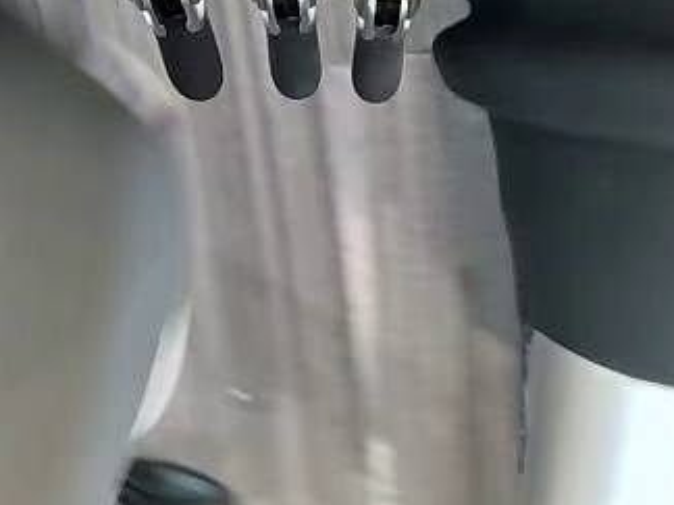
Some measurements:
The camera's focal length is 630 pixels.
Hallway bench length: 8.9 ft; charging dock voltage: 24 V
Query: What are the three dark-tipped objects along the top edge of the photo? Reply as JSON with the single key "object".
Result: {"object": "gripper fingers"}
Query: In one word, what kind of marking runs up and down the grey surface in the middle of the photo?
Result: Streaks
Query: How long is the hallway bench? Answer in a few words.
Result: 8.9 ft
Query: Of the point at (560,495) and the point at (425,435), which is a longer way from the camera?
Result: The point at (425,435)
Query: Quick one: the point at (256,148) nearer the lens than the point at (543,88)?
Result: No
Query: What's the camera-distance offset of the point at (308,258) beyond the point at (365,5)? Use cm.
Result: 43 cm
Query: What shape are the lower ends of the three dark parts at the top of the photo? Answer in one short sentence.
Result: Their lower ends are rounded.
Query: How far off is the grey streaked plank floor at (352,298) from whoever took this picture? Use cm.
Result: 61 cm
